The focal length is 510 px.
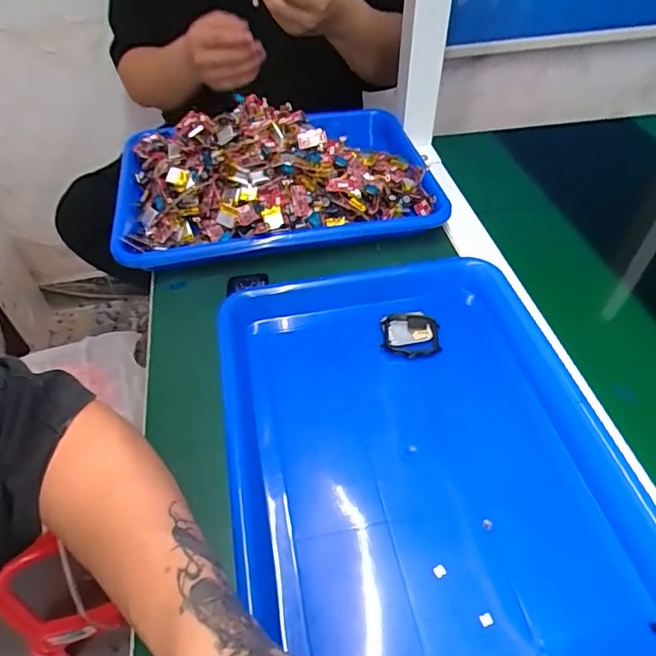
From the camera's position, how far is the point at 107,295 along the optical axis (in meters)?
1.43

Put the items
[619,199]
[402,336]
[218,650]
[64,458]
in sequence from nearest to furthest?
[218,650] → [64,458] → [402,336] → [619,199]

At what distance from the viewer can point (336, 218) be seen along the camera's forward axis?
0.50m

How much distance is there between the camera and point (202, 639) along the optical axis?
203 mm

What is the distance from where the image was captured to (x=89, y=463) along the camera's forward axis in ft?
0.94

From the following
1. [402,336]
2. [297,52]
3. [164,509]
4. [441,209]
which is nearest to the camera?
[164,509]

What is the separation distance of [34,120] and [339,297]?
3.582 feet

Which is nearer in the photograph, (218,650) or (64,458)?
(218,650)

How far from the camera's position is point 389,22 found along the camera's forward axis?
683mm

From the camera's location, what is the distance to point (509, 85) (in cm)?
124.6

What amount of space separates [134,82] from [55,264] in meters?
0.64

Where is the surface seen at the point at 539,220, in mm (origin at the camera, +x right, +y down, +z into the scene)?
(362, -184, 868)

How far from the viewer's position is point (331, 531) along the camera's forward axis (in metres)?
0.32

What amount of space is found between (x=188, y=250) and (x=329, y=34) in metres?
0.39

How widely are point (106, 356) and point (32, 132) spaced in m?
0.72

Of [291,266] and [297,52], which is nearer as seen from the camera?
[291,266]

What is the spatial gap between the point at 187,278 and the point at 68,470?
9.57 inches

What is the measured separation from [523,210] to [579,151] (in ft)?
0.43

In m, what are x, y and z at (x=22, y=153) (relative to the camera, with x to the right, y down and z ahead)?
(-0.722, -0.411, 1.196)

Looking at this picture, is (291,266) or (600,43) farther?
(600,43)

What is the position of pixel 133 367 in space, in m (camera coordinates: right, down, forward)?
(-0.301, 0.061, 0.784)

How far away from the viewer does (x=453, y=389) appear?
39.4cm

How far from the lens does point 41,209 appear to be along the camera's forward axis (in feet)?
4.11
